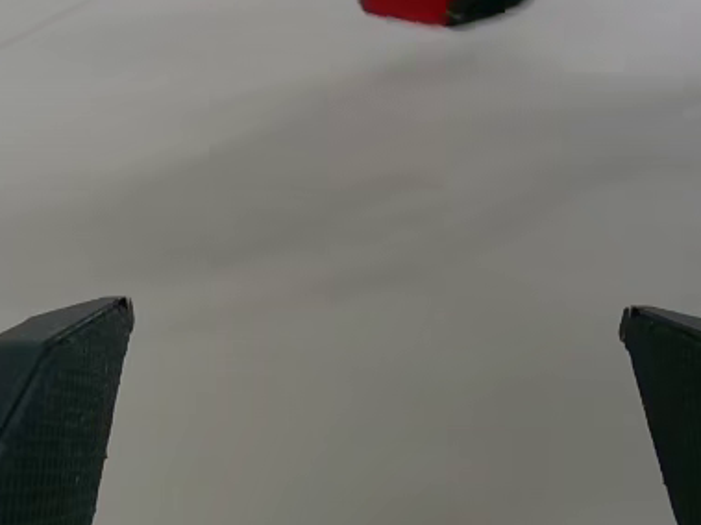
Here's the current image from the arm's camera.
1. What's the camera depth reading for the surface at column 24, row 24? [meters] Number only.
0.43
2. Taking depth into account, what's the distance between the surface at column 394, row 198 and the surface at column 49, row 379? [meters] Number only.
0.19
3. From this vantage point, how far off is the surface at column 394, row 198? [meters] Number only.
0.25
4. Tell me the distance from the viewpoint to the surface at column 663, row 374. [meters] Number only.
0.09
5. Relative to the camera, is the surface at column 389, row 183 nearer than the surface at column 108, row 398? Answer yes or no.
No
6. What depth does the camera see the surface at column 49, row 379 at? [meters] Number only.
0.07
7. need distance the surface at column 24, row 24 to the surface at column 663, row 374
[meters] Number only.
0.43
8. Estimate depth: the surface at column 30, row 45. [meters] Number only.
0.40
